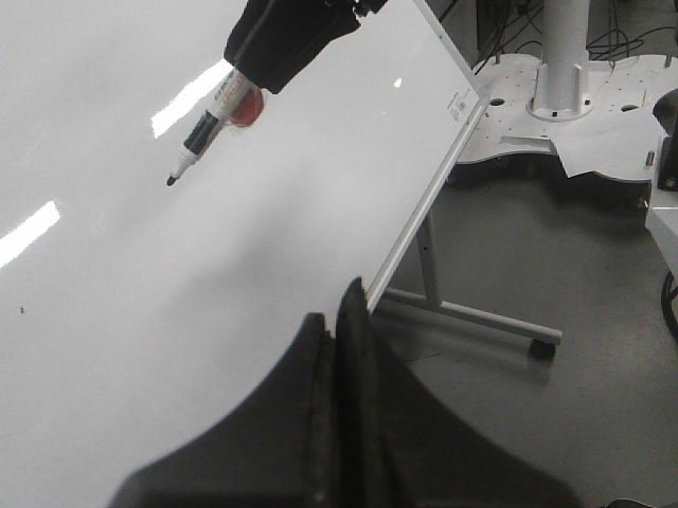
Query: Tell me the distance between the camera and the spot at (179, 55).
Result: approx. 462 millimeters
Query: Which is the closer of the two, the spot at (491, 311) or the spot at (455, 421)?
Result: the spot at (455, 421)
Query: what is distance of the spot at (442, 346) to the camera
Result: approx. 1359 millimeters
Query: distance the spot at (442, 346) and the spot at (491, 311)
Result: approx. 173 millimeters
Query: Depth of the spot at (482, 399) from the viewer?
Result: approx. 1231 millimeters
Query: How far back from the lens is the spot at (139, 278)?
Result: approx. 405 millimeters
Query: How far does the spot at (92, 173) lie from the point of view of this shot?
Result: approx. 400 millimeters
